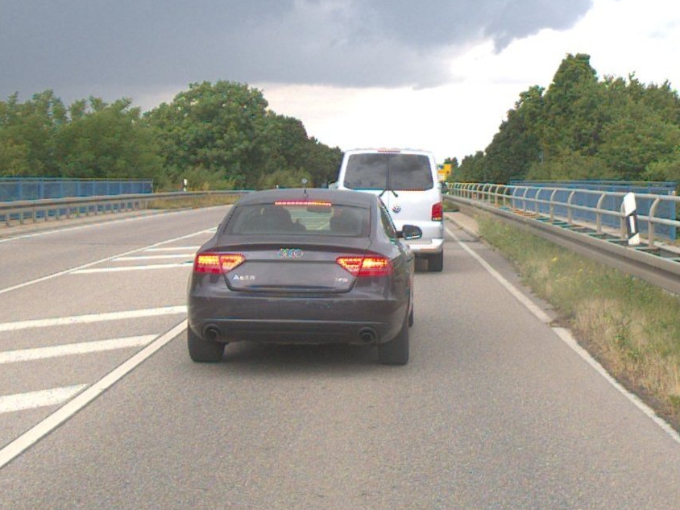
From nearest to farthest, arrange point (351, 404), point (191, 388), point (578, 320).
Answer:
1. point (351, 404)
2. point (191, 388)
3. point (578, 320)

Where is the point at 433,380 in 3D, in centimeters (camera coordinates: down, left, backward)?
(91, -72, -1000)

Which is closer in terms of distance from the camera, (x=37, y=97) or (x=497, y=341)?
(x=497, y=341)

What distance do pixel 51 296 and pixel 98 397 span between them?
25.8 ft

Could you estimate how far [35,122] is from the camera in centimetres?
5746

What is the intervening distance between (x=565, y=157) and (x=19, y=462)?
56.6 meters

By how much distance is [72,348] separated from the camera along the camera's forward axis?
1179 centimetres

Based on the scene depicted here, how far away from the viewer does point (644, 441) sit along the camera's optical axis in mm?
7711

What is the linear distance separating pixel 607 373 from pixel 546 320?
3876 millimetres

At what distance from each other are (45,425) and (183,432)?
2.92 feet

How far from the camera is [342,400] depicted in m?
9.09

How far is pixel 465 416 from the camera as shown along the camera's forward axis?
853 centimetres

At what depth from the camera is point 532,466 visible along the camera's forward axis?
704 centimetres

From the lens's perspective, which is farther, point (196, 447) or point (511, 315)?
point (511, 315)

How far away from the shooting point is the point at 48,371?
1050cm

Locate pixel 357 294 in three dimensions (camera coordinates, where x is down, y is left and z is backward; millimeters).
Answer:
(280, -133, -9882)

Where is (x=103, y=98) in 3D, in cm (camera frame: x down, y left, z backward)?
(-704, 1115, -6182)

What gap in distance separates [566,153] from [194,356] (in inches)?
2078

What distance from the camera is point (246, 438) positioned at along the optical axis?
7.79m

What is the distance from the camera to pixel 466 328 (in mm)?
13500

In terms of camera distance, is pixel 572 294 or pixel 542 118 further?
pixel 542 118

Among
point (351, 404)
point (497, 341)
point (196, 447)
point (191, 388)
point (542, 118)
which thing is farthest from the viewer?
point (542, 118)

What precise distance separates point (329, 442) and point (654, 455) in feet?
6.11
